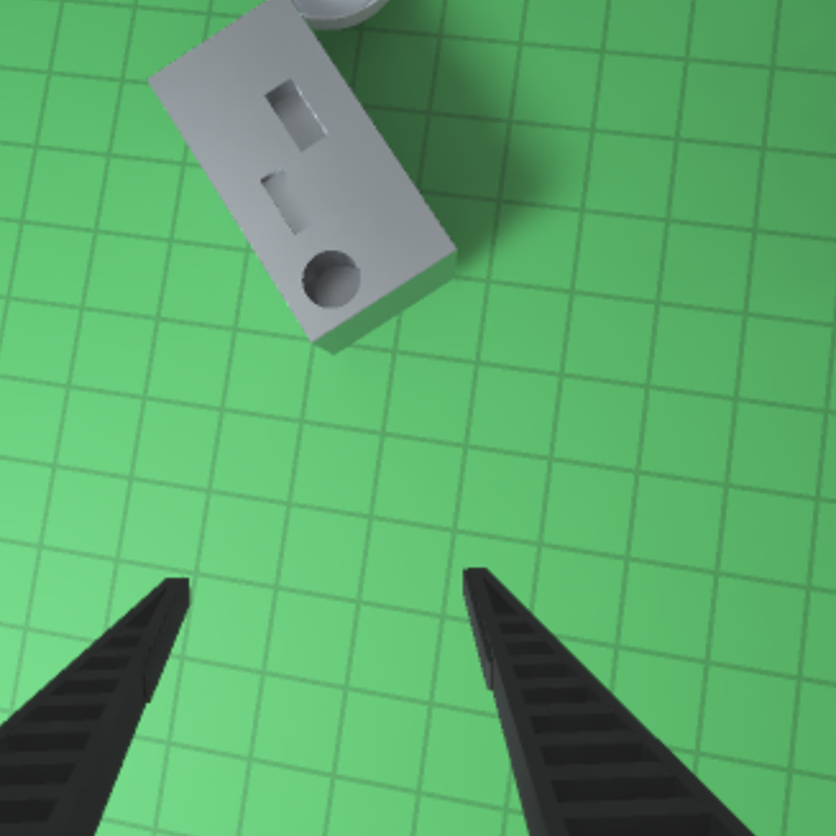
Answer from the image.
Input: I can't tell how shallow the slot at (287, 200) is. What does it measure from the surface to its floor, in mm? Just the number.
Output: 5
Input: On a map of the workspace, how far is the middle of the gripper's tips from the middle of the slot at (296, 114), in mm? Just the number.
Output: 175
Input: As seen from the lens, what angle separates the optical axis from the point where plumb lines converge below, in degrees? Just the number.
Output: 2
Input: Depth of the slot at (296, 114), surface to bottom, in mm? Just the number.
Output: 12
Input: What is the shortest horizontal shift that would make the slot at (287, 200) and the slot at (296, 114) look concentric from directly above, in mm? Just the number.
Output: 39
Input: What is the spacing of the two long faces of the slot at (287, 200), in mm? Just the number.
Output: 11
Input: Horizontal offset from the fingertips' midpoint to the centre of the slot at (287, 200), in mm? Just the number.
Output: 138
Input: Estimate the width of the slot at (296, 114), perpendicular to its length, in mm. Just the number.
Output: 15
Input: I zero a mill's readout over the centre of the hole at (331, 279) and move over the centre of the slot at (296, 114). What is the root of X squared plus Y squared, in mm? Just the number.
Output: 76
